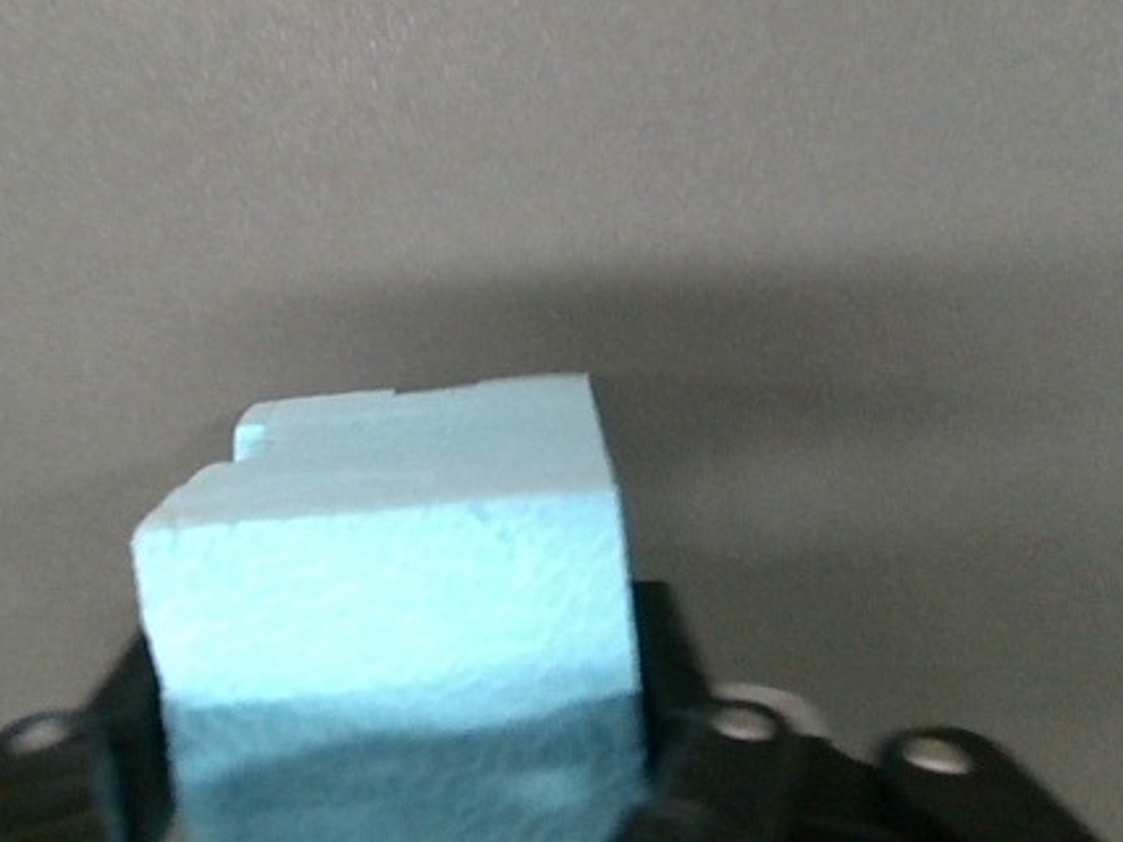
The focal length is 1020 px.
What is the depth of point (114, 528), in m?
0.179
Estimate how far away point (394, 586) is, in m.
0.120
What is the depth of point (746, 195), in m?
0.171
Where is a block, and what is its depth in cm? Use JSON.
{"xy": [384, 594], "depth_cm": 12.0}
